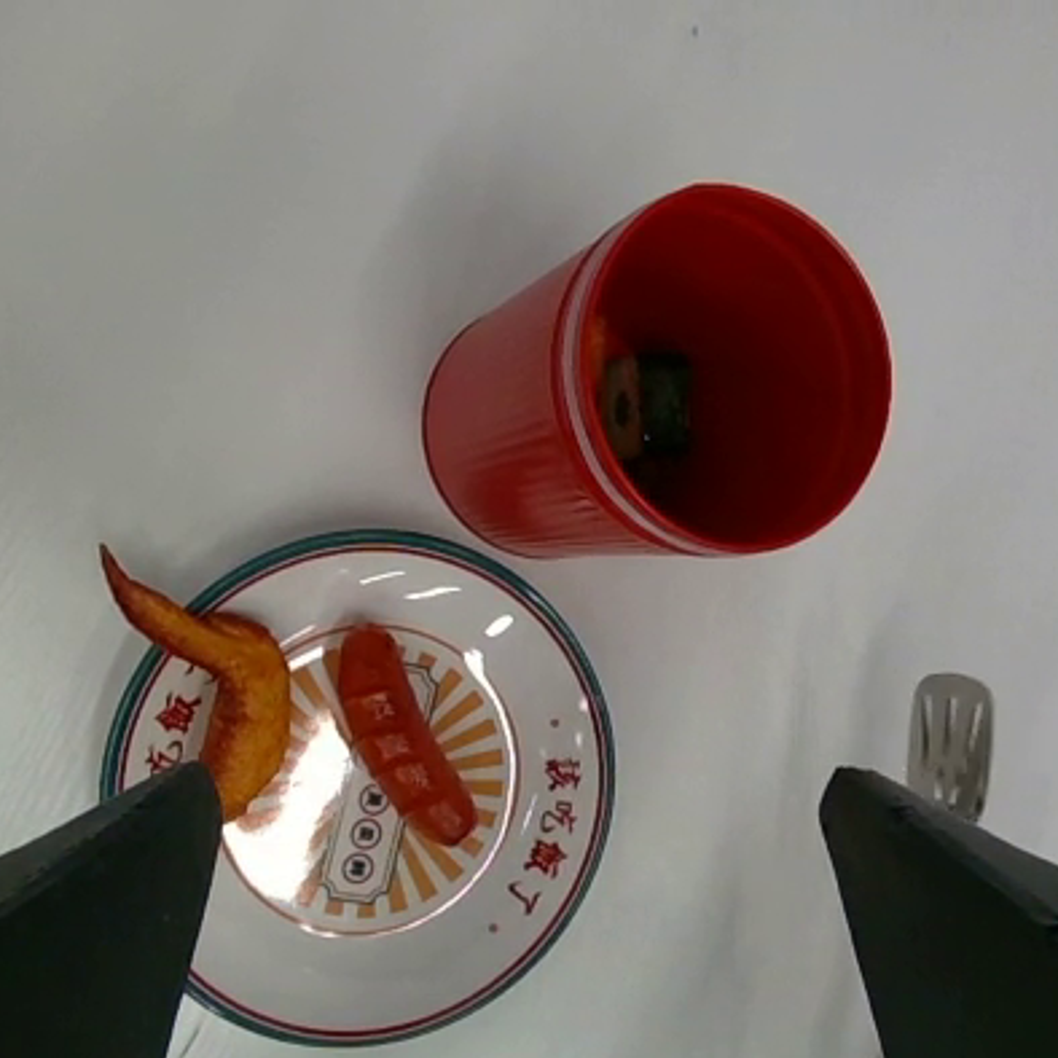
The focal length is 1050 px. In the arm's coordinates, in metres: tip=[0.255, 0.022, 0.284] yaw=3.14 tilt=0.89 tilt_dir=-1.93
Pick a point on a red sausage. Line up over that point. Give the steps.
Red sausage: pixel (396, 745)
Spot straight below the gripper: (267, 672)
Gap right in the image ≈ 0.049 m
Gap up in the image ≈ -0.029 m
Image right, in the arm's axes = (cos(yaw), sin(yaw)) = (cos(3.14), sin(3.14)) = (-1.000, 0.002)
Image up, in the arm's axes = (-sin(yaw), cos(yaw)) = (-0.002, -1.000)
Move = gap right × image right + gap up × image up = 0.049 × (-1.000, 0.002) + (-0.029) × (-0.002, -1.000) = (-0.049, 0.029) m
Goal = tip + move = (0.255, 0.022) + (-0.049, 0.029) = (0.206, 0.051) m
Length of the move = √((-0.049)² + 0.029²) = 0.057 m
Lined up before moving (within 0.02 m)? 0.057 ≥ 0.02, so no
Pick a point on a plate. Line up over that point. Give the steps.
Plate: pixel (355, 927)
Spot straight below the gripper: (267, 672)
Gap right in the image ≈ 0.038 m
Gap up in the image ≈ -0.105 m
Image right, in the arm's axes = (cos(yaw), sin(yaw)) = (cos(3.14), sin(3.14)) = (-1.000, 0.002)
Image up, in the arm's axes = (-sin(yaw), cos(yaw)) = (-0.002, -1.000)
Move = gap right × image right + gap up × image up = 0.038 × (-1.000, 0.002) + (-0.105) × (-0.002, -1.000) = (-0.038, 0.105) m
Goal = tip + move = (0.255, 0.022) + (-0.038, 0.105) = (0.217, 0.127) m
Length of the move = √((-0.038)² + 0.105²) = 0.112 m
Lined up before moving (within 0.02 m)? 0.112 ≥ 0.02, so no
